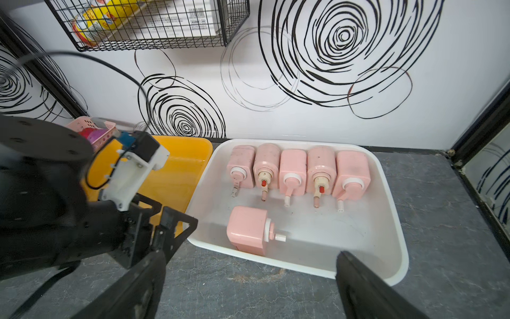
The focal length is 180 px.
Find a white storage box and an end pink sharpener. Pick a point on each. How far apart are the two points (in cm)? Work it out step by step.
White storage box: pixel (364, 230), depth ≈ 33.3 cm
End pink sharpener: pixel (250, 228), depth ≈ 29.0 cm
Gap in the image plane ≈ 21.4 cm
Depth gap = 33.3 − 29.0 = 4.3 cm
Distance = √(gap in the image plane² + depth gap²) = √(21.4² + 4.3²) = 21.8 cm
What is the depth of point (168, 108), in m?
0.592
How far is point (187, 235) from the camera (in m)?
0.263
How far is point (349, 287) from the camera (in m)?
0.084
